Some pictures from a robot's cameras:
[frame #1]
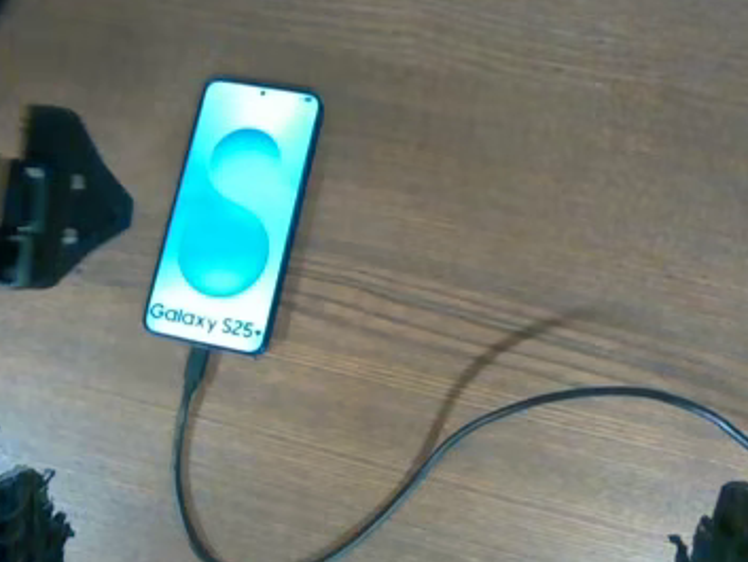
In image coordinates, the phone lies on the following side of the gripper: left.
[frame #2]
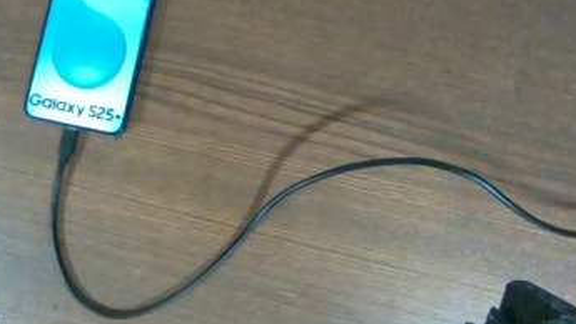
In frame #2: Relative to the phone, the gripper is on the right.
